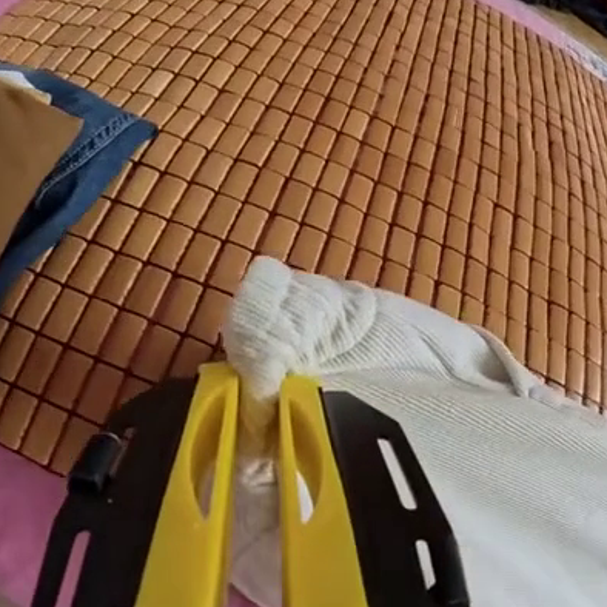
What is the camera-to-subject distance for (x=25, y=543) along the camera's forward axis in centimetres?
21.2

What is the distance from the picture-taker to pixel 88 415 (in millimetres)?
247

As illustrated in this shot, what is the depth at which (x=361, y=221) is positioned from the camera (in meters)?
0.349

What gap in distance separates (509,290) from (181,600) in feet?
1.209

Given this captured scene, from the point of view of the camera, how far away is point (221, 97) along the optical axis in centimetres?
37.5

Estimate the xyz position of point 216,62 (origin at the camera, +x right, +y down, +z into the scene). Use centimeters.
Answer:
(-8.1, -24.2, 39.5)

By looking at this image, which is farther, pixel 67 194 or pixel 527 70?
pixel 527 70

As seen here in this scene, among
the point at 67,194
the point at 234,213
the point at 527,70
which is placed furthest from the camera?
the point at 527,70

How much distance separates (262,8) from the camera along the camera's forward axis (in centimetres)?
45.4

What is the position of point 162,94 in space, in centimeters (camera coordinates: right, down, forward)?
(-12.4, -19.4, 36.3)

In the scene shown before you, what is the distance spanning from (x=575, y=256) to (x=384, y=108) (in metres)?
0.242

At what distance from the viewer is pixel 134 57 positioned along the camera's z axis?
1.234 feet

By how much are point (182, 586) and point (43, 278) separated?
280mm

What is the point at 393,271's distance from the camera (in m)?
0.335

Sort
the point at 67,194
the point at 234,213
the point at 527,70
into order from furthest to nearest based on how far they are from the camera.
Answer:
the point at 527,70
the point at 234,213
the point at 67,194

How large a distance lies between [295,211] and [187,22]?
277 millimetres

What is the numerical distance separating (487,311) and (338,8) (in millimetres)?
420

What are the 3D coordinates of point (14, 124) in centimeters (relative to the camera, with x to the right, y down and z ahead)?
(-15.4, -10.4, 19.5)

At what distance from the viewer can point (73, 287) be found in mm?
277

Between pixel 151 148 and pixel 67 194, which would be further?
pixel 151 148

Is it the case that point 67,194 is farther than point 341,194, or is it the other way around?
point 341,194

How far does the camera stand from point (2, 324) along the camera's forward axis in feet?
0.831

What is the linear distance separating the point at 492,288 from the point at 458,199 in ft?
0.296
